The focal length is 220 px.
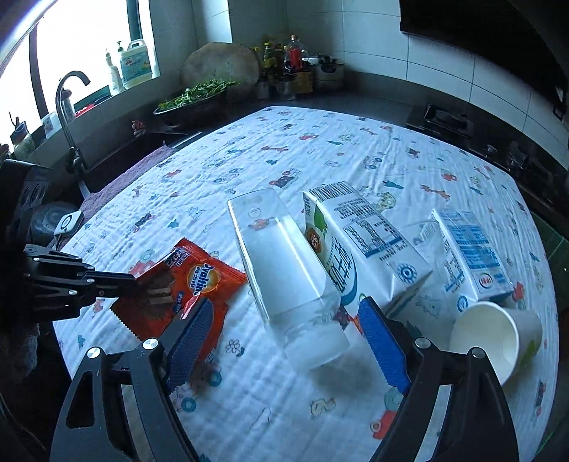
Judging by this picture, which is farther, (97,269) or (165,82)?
(165,82)

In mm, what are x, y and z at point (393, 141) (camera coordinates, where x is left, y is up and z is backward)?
(-235, 214, -391)

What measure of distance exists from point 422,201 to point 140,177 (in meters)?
0.517

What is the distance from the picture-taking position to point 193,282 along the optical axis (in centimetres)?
18.3

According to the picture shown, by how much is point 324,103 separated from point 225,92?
0.346 meters

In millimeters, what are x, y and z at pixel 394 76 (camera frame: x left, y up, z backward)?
(-530, 791, -723)

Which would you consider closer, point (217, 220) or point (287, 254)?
point (287, 254)

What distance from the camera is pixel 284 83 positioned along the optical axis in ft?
2.323

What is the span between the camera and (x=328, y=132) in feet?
1.400

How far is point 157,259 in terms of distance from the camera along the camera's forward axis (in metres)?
0.223

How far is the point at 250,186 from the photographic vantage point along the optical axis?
0.300 m

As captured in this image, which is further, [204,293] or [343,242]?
[204,293]

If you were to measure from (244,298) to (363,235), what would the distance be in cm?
11.3

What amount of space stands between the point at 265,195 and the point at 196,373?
0.163 meters

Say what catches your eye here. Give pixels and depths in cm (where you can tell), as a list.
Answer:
- patterned cloth [320,149]: 36.7 cm
- white paper cup [498,334]
- purple towel [117,188]: 38.0 cm
- faucet [60,105]
- stove [445,121]: 53.9 cm
- clear plastic bottle [285,270]

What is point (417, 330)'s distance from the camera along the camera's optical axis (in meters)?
0.147

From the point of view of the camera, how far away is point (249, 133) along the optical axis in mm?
458

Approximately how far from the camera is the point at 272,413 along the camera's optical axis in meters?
0.119
